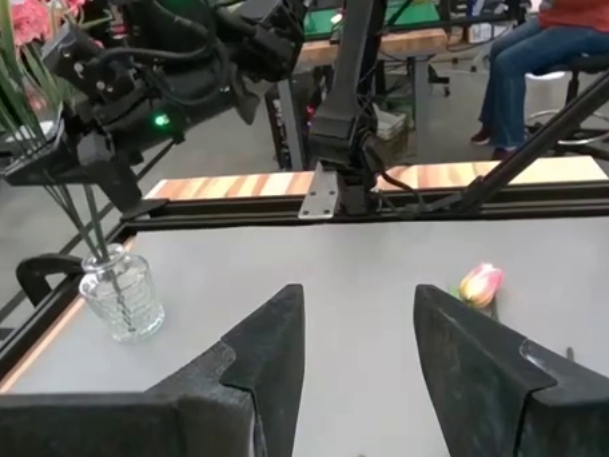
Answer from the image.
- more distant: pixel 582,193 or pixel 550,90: pixel 550,90
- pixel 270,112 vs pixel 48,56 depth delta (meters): 2.401
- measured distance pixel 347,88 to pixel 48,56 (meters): 0.325
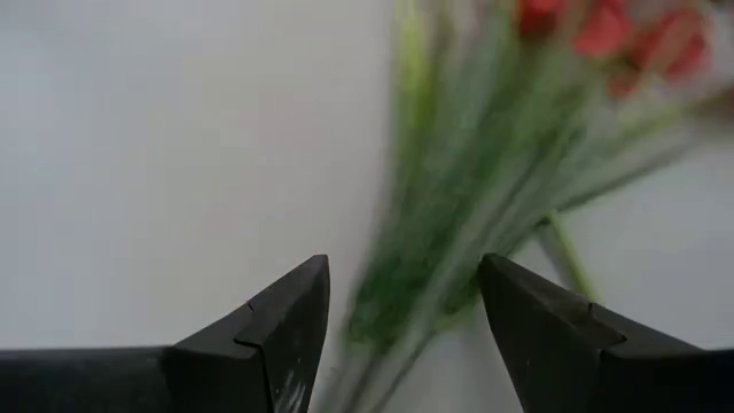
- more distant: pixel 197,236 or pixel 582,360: pixel 197,236
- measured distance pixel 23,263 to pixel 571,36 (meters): 0.217
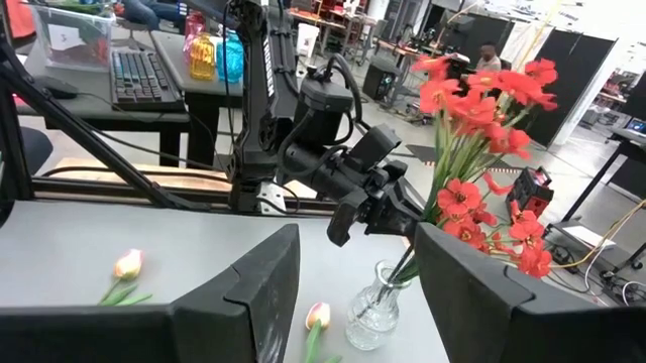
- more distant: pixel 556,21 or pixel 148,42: pixel 556,21
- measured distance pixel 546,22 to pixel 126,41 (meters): 5.587
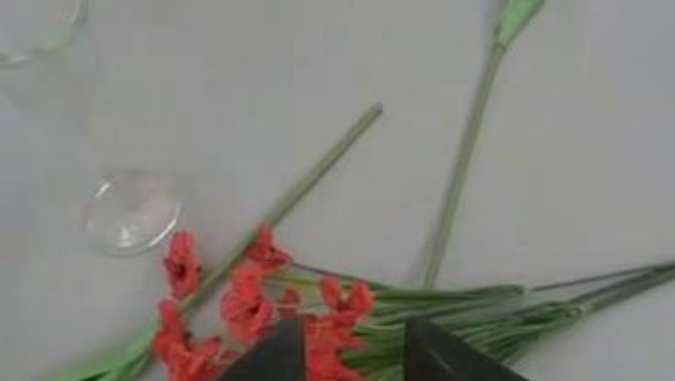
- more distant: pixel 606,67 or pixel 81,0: pixel 606,67
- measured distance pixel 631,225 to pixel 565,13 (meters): 0.152
